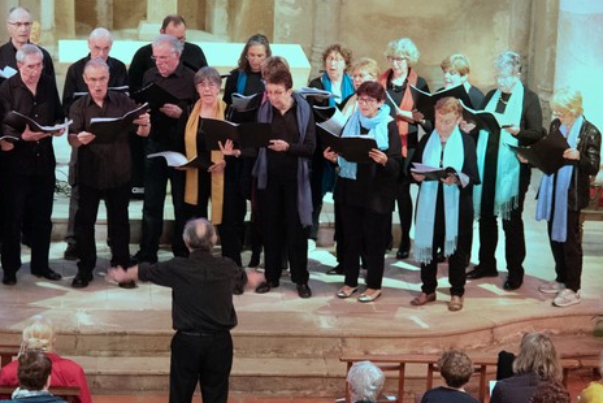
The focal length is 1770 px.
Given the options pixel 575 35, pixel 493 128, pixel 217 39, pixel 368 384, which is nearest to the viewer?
pixel 368 384

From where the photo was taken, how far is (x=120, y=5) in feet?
66.2

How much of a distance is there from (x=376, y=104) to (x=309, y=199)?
80 centimetres

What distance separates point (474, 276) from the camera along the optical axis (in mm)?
11840

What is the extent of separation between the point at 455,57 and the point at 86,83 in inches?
95.7

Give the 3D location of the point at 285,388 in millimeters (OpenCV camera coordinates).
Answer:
(-98, 1108, 10551)

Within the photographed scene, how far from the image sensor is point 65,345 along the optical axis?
10566 millimetres

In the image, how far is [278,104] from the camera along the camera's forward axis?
1079 centimetres

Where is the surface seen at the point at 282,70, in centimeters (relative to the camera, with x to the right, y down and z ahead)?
(-11, -79, 1073)

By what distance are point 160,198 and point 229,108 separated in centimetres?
76

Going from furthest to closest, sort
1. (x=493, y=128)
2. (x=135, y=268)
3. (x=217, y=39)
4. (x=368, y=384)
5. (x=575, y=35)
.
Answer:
1. (x=217, y=39)
2. (x=575, y=35)
3. (x=493, y=128)
4. (x=135, y=268)
5. (x=368, y=384)

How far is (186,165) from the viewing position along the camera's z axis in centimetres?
1084

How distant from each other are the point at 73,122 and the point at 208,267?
89.7 inches

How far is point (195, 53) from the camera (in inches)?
472

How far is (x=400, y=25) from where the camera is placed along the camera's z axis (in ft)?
51.7

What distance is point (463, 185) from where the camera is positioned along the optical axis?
10829 millimetres

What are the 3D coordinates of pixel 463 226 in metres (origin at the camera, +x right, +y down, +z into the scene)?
(1.00, 0.16, 10.99)

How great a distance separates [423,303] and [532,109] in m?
1.42

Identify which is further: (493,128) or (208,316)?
(493,128)

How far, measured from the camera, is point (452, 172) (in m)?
10.7

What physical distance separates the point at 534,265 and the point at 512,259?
768 mm

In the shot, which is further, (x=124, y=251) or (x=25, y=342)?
(x=124, y=251)
